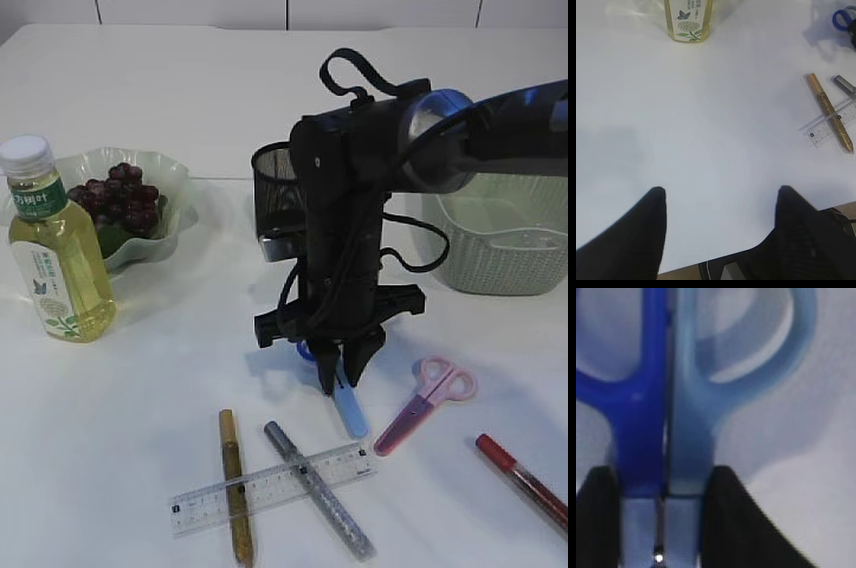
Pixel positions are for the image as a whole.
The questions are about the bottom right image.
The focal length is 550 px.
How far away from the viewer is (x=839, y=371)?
0.114m

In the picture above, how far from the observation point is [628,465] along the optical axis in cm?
10.9

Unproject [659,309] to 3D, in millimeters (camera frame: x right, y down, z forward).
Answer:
(-10, -21, 95)

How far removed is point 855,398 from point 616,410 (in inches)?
1.96

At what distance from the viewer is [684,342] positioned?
9.9 centimetres

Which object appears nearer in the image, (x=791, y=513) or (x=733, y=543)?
(x=733, y=543)

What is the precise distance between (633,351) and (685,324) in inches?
0.57

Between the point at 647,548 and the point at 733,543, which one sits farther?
the point at 647,548

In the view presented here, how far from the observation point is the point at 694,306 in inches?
3.83

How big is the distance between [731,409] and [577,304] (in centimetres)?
3.6

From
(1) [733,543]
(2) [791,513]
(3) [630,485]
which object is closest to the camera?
(1) [733,543]

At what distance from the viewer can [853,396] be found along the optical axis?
0.386 feet

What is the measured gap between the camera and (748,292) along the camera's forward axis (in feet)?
0.334

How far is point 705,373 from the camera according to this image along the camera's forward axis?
4.38 inches

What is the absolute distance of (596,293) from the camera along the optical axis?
0.100 m

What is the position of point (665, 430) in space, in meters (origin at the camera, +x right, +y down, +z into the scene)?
(-0.010, 0.000, 0.109)
